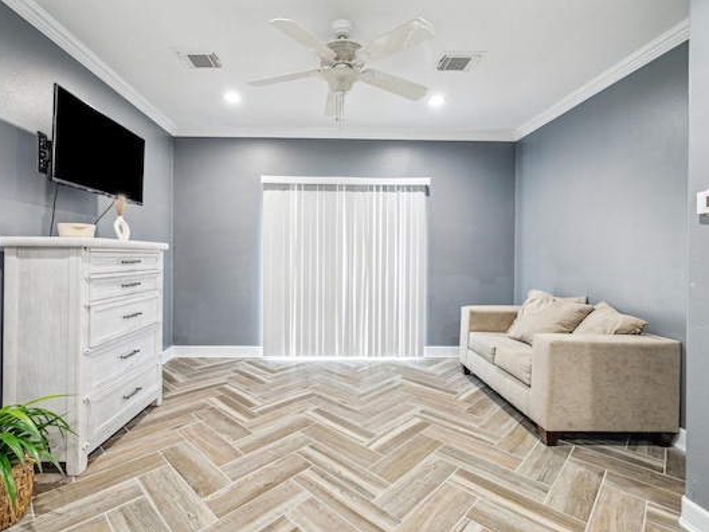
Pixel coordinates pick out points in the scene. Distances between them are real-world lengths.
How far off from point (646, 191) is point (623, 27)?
108cm

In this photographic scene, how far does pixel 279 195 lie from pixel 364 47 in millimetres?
2242

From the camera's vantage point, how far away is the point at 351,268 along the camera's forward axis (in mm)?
3982

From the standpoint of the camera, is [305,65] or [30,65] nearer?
[30,65]

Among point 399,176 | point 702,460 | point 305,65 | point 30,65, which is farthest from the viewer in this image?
point 399,176

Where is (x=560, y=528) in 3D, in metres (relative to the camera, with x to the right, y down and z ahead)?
(0.88, 1.14, 1.57)

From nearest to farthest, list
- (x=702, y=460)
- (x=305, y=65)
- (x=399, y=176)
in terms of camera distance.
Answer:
(x=702, y=460) < (x=305, y=65) < (x=399, y=176)

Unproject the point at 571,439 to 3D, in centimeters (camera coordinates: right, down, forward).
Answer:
(142, 115, 239)

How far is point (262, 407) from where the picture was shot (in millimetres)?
2607

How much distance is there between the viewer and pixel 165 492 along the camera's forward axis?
163 cm

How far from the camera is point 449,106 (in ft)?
11.0

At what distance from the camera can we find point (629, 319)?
95.9 inches

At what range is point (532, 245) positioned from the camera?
12.7 feet

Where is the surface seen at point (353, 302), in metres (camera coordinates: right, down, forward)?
(-0.02, 0.43, 3.98)

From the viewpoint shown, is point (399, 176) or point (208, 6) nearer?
point (208, 6)

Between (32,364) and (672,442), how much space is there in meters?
3.78

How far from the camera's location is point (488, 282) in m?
4.16

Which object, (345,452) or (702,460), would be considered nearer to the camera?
(702,460)

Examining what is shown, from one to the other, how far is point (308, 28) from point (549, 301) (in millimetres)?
2851

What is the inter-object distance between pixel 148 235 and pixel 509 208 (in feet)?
13.1

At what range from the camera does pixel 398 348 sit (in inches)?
158

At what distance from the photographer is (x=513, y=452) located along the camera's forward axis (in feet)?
7.15

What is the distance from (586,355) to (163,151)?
4.15 metres
